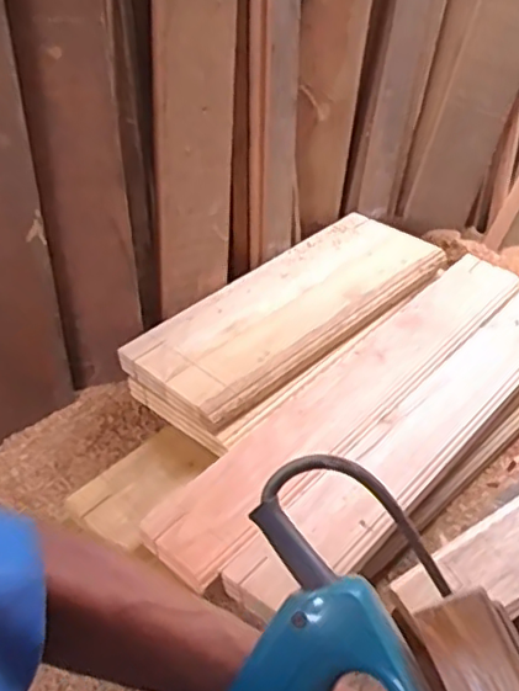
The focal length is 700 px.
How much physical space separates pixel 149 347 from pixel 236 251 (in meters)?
0.229

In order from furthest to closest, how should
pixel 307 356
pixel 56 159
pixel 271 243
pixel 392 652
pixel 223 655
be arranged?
pixel 271 243, pixel 307 356, pixel 56 159, pixel 223 655, pixel 392 652

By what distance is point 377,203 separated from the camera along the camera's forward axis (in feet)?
3.994

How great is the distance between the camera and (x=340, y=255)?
1115 millimetres

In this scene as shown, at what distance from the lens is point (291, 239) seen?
3.745 feet

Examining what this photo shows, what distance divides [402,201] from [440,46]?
0.881 feet

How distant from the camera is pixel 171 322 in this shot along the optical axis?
102.5 centimetres

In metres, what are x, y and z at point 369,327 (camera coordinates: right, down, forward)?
(0.164, -0.029, 1.039)

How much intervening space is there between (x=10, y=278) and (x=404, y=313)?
0.568m

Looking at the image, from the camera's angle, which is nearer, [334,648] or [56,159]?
[334,648]

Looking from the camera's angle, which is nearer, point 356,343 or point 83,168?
point 83,168

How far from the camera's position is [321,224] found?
3.893 ft

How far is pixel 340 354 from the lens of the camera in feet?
3.268

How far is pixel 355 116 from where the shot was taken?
1142mm

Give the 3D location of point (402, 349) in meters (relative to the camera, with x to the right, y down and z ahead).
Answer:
(0.208, 0.004, 1.015)

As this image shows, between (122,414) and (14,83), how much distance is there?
0.468 m

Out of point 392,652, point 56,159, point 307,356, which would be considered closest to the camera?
point 392,652

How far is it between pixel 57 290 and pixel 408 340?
500 millimetres

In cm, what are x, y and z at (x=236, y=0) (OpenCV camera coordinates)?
(-2.9, -43.6, 86.6)

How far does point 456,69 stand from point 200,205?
1.674 feet

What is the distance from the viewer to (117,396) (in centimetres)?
103.1

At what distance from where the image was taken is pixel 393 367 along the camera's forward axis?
989mm

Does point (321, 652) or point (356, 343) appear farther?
point (356, 343)
